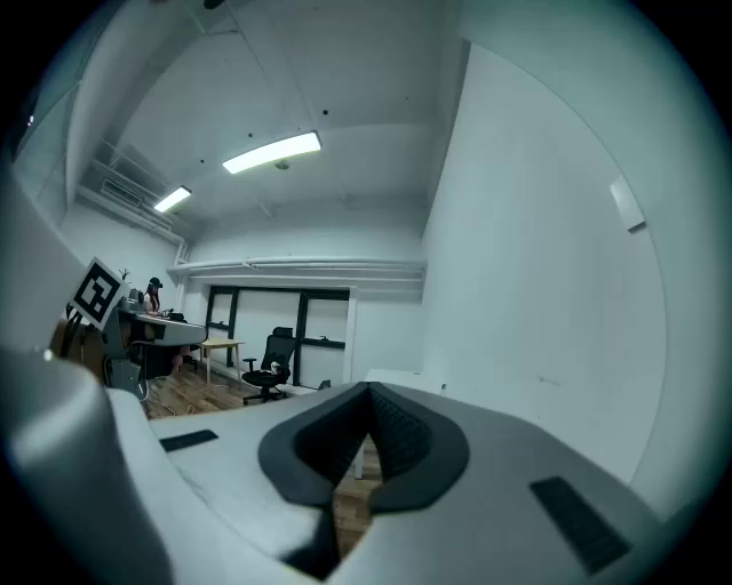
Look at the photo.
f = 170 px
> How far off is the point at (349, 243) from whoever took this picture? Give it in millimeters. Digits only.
2623
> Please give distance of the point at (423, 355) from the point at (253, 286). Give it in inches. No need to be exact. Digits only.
126
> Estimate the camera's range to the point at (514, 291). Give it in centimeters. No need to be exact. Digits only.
47
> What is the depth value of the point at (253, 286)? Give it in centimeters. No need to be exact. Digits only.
299
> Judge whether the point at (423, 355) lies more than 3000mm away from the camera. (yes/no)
No.
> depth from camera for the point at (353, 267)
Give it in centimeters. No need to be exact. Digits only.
238
